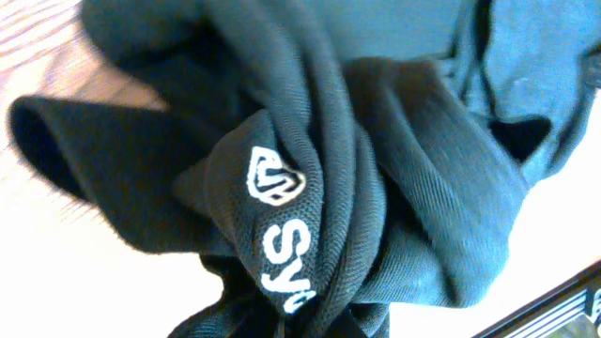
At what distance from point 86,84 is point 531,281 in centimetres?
51.5

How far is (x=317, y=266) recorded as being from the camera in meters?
0.07

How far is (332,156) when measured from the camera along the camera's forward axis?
0.09 meters

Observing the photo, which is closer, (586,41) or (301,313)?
(301,313)

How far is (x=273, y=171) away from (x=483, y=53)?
21.6 centimetres

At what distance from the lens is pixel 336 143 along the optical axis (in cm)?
9.2

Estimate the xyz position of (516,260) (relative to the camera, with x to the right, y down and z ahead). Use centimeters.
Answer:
(25.8, 10.9, 36.4)

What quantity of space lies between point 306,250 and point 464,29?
0.722 ft

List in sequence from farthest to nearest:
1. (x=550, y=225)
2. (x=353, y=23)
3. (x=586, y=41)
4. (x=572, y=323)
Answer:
1. (x=572, y=323)
2. (x=550, y=225)
3. (x=586, y=41)
4. (x=353, y=23)

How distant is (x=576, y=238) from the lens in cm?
37.9

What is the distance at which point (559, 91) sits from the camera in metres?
0.24

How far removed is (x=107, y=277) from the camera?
223 mm

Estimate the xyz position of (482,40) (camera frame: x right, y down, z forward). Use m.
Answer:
(0.132, -0.095, 0.221)

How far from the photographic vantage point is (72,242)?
204 millimetres

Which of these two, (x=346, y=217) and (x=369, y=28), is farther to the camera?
(x=369, y=28)

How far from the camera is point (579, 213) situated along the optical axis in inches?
14.09

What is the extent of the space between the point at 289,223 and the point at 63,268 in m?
0.22
